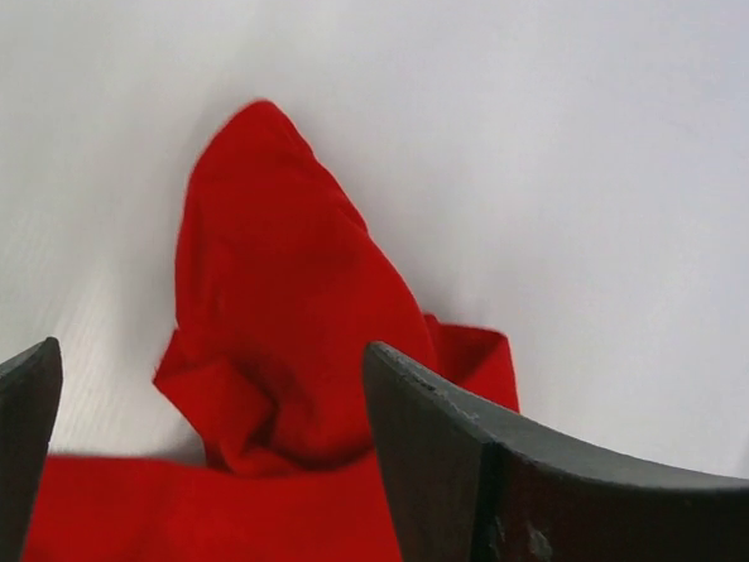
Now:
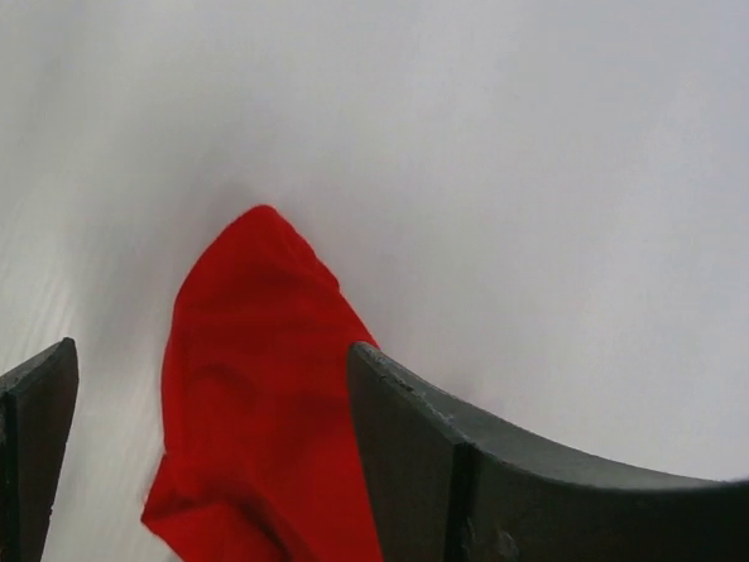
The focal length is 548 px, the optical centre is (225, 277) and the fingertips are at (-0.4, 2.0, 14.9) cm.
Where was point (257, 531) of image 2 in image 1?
[253, 386]
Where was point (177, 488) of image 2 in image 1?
[184, 353]
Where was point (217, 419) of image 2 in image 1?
[219, 287]
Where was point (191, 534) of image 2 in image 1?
[194, 393]
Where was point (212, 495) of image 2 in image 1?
[215, 356]
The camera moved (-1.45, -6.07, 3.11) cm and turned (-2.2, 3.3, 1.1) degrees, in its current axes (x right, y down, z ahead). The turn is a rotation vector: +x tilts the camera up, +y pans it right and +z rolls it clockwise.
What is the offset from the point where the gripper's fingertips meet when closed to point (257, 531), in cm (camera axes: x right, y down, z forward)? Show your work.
Same point in image 1: (253, 386)
Lens distortion: small
Corrected for the turn = (253, 386) rotated by (2.2, -3.3, -1.1) degrees = (223, 364)
Shift in y = 364 - 531 = -167 px
Pixels from centre = 364 - 277 = 87 px
Depth = (focal length · move down - pixels from centre · move ahead) / shift = (548 · (-6.07) - 87 · 3.11) / (-167) = (-3326.36 - 270.57) / (-167) = -3596.93 / (-167) = 21.5 cm
Right of the camera = (x - centre x) · depth / focal length = (257 - 225) · 21.5 / 548 = 1.3 cm
Down from the camera = (y - centre y) · depth / focal length = (531 - 277) · 21.5 / 548 = 10.0 cm
From the fingertips = (right, down, depth) - fingertips = (1.3, 10.0, 21.5) - (-0.4, 2.0, 14.9) = (1.7, 8.0, 6.6) cm
Is that point where the fingertips would close? no
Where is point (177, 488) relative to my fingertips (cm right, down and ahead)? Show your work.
Same point in image 1: (184, 353)
Lens distortion: small
Corrected for the turn = (184, 353) rotated by (2.2, -3.3, -1.1) degrees = (154, 333)
Shift in y = 333 - 488 = -155 px
Pixels from centre = 333 - 277 = 56 px
Depth = (focal length · move down - pixels from centre · move ahead) / shift = (548 · (-6.07) - 56 · 3.11) / (-155) = (-3326.36 - 174.16) / (-155) = -3500.52 / (-155) = 22.6 cm
Right of the camera = (x - centre x) · depth / focal length = (177 - 225) · 22.6 / 548 = -2.0 cm
Down from the camera = (y - centre y) · depth / focal length = (488 - 277) · 22.6 / 548 = 8.7 cm
From the fingertips = (right, down, depth) - fingertips = (-2.0, 8.7, 22.6) - (-0.4, 2.0, 14.9) = (-1.6, 6.7, 7.7) cm
Is that point where the fingertips would close? no
